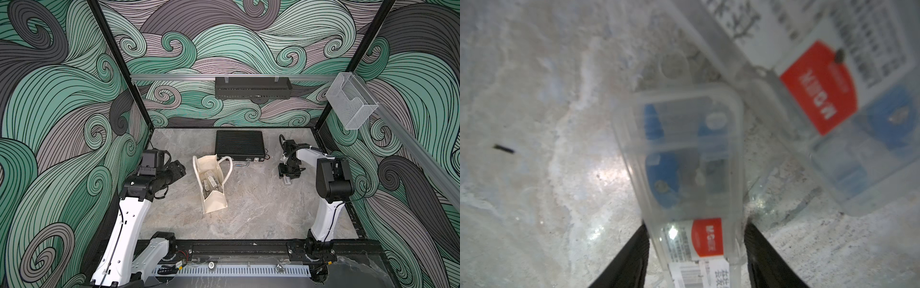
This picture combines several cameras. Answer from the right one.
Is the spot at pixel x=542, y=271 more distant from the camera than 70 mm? yep
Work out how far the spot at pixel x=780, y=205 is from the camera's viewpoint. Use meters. It's about 0.090 m away.
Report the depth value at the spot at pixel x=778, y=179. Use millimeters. 83 mm from the camera.
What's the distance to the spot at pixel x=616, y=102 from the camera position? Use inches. The depth is 2.5 in.
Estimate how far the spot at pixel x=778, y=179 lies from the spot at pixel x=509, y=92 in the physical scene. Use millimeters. My estimate is 123 mm.
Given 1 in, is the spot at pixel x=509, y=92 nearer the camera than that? nope
